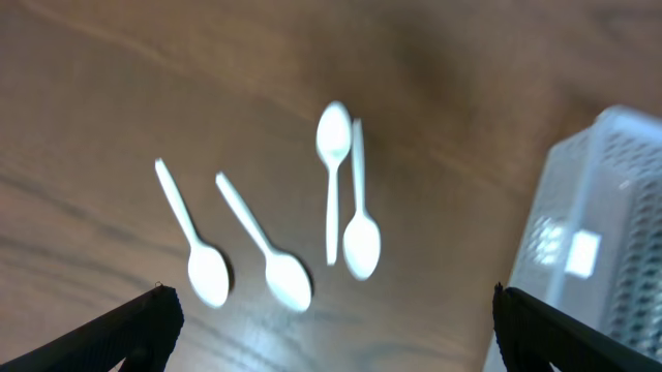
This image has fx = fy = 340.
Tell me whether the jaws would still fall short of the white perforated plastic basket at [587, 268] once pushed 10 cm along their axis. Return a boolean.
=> true
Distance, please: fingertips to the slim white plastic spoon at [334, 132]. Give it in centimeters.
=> 28.3 cm
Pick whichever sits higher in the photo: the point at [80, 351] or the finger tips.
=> the finger tips
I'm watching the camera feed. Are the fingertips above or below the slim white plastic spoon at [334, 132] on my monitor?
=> below
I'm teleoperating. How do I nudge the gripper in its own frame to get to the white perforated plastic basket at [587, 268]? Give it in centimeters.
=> right: 27.3 cm / down: 16.4 cm / forward: 21.2 cm
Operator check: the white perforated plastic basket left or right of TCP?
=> right
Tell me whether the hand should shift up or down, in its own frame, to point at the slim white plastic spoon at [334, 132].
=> down
